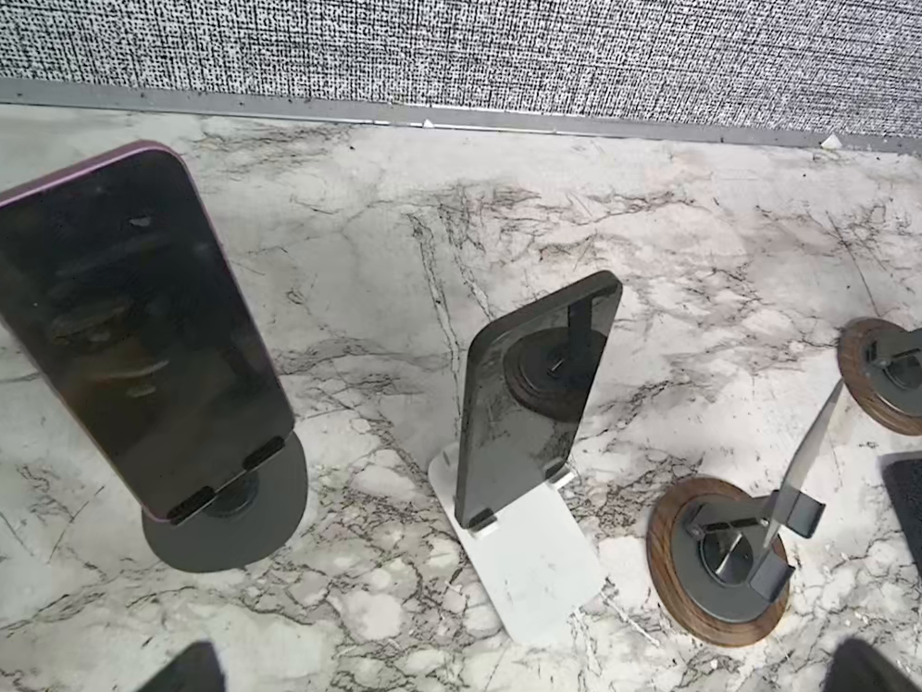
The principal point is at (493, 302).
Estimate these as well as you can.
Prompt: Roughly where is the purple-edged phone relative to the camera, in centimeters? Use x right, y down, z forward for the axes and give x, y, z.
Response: (-14.7, -2.1, 21.1)

